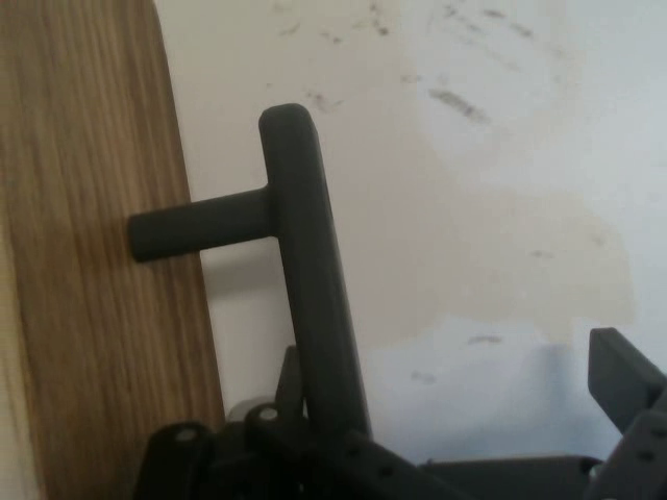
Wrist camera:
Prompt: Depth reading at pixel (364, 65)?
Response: 239 millimetres.

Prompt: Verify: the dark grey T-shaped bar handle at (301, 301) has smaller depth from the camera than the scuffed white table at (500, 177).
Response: Yep.

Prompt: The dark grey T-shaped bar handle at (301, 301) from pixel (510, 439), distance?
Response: 109 millimetres.

